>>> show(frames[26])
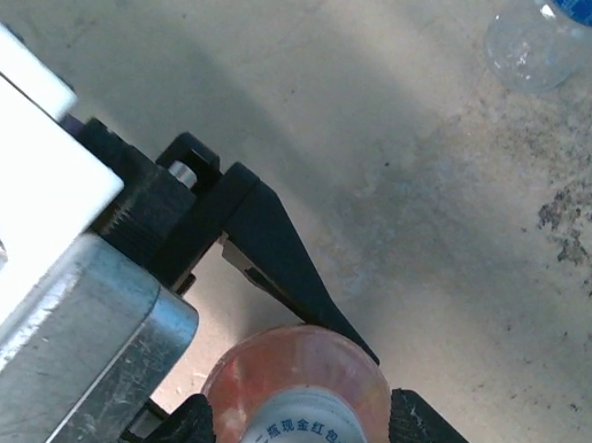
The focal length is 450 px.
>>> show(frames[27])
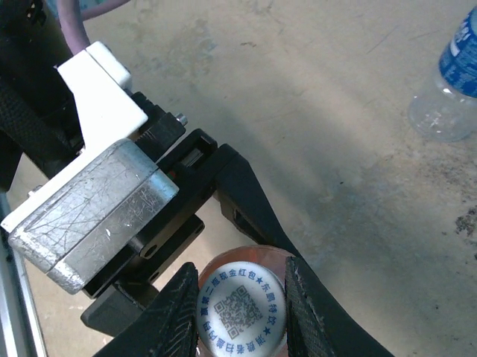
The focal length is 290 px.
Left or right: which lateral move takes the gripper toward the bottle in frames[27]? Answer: right
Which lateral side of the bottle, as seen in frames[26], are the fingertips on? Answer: left
